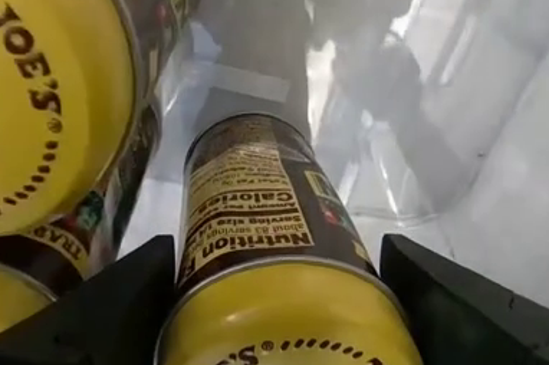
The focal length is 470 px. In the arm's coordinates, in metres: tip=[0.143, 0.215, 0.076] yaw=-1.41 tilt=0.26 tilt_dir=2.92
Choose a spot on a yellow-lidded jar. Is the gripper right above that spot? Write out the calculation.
Yellow-lidded jar: pixel (270, 303)
Spot straight below the gripper: (285, 141)
Offset right in the image ≈ -0.003 m
Offset up in the image ≈ 0.022 m, ignoring height (the point only appears below the landing spot because of the viewpoint)
Image right, in the arm's axes = (cos(yaw), sin(yaw)) = (cos(-1.41), sin(-1.41)) = (0.160, -0.987)
Image up, in the arm's axes = (-sin(yaw), cos(yaw)) = (0.987, 0.160)
Move = offset right × image right + offset up × image up = -0.003 × (0.160, -0.987) + 0.022 × (0.987, 0.160) = (0.021, 0.006) m
Target = tip + move = (0.143, 0.215) + (0.021, 0.006) = (0.164, 0.221) m
Distance to move = √(0.021² + 0.006²) = 0.022 m
Lined up (within 0.02 m)? 0.022 ≥ 0.02, so no
